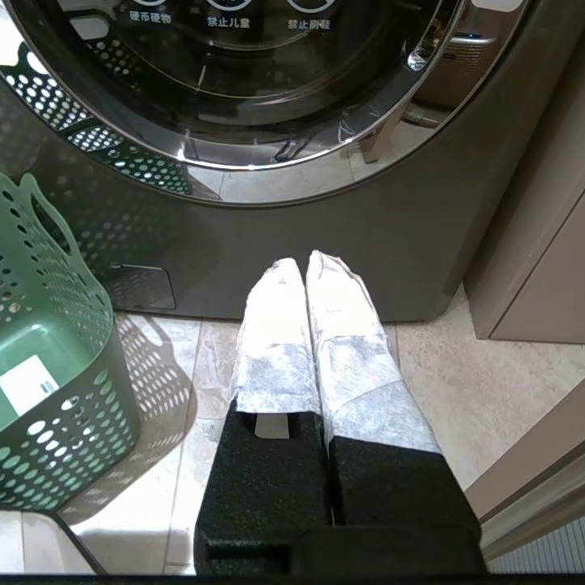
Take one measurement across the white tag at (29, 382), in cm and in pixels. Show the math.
Actual span ≈ 7.0 cm
Endpoints: (7, 397), (47, 371)
Span in the image = sqrt((47 - 7)^2 + (397 - 371)^2) = 48 px
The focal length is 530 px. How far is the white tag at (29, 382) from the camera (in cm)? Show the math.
Depth = focal length * actual span / span in the image = 530 * 7.0 / 48 = 77.3 cm
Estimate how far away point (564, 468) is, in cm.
40.3
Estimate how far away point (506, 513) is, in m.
0.50
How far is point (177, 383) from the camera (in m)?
0.84
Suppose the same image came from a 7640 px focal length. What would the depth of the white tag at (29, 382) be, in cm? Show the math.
Depth = focal length * actual span / span in the image = 7640 * 7.0 / 48 = 1114.2 cm
